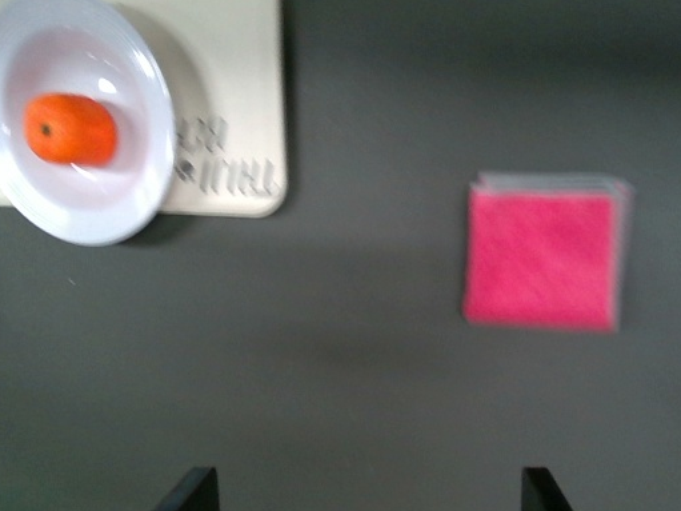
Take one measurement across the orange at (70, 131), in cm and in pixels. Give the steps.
Actual size ≈ 6.1 cm
Opposite edges: (68, 164), (73, 94)
Apparent size = sqrt((73 - 68)^2 + (164 - 94)^2) = 70 px
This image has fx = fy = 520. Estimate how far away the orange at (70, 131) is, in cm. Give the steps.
Depth = focal length * actual size / apparent size = 520 * 6.1 / 70 = 45.3 cm
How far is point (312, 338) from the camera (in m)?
0.50
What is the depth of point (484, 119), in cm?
41.1
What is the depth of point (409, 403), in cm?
49.3
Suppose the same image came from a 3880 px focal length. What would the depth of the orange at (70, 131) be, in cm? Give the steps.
Depth = focal length * actual size / apparent size = 3880 * 6.1 / 70 = 338.1 cm
